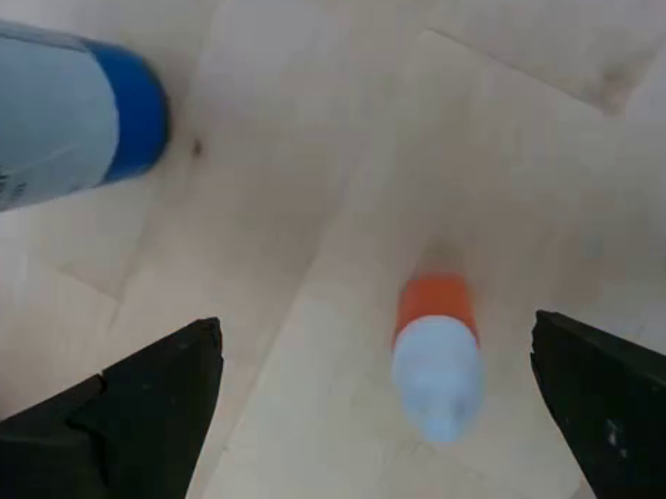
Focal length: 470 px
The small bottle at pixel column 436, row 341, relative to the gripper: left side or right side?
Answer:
Right.
